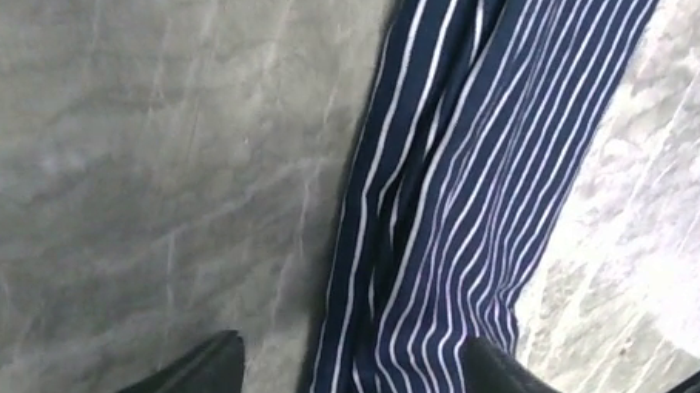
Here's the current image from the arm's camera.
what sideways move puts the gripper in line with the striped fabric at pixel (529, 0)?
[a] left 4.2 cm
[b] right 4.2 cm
[b] right 4.2 cm
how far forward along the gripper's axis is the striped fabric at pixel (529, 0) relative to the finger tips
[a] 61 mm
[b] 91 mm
[a] 61 mm
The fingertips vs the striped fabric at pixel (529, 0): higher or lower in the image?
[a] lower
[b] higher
[a] lower
